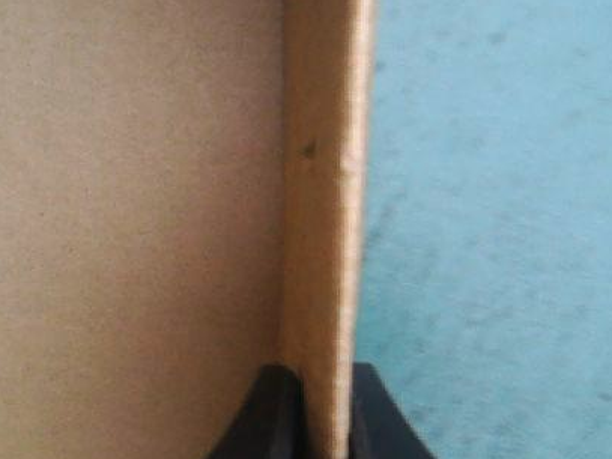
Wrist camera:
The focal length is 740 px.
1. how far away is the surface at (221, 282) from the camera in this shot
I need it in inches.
6.6
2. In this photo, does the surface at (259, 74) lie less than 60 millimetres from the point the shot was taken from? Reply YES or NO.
NO
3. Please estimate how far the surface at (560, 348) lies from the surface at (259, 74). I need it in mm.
111
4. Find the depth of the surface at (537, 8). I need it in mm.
198
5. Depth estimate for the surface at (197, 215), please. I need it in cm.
16.5
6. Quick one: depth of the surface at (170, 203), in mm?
164
